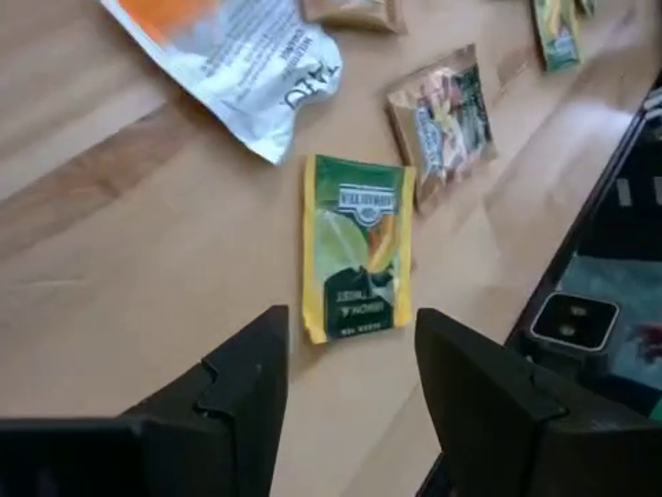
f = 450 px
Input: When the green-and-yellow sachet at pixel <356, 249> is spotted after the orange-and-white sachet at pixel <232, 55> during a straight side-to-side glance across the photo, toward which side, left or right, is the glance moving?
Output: Right
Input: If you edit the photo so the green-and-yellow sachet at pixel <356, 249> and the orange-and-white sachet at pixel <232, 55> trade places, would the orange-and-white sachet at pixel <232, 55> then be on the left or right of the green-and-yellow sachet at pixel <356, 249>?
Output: Right
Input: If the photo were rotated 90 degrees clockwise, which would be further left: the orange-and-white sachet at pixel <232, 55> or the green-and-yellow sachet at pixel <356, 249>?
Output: The green-and-yellow sachet
